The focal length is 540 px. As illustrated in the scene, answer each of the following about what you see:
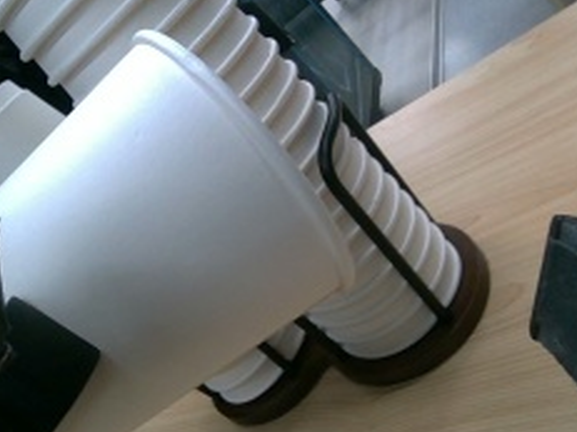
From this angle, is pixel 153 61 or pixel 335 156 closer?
pixel 153 61

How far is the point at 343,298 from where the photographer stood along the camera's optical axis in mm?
275

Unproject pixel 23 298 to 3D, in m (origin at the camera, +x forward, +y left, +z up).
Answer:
(0.120, 0.062, -0.019)

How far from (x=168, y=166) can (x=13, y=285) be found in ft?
0.154

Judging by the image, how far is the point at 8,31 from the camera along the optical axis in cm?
20.8

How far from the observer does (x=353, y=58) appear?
6.810ft

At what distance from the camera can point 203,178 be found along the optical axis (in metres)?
0.119

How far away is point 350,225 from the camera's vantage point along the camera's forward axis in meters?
0.258

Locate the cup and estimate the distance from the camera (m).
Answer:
[168,240], 0.120 m

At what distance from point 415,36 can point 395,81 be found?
0.314m

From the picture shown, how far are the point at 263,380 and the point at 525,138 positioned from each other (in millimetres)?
225

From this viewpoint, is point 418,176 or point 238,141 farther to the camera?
point 418,176

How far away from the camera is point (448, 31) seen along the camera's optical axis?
7.300ft

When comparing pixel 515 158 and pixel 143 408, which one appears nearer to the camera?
pixel 143 408

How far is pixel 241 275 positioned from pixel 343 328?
175 mm

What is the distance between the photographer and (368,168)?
0.270 metres

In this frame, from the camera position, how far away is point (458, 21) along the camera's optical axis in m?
2.224

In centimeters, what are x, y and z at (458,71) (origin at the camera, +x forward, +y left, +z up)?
(195.1, -58.0, 50.4)
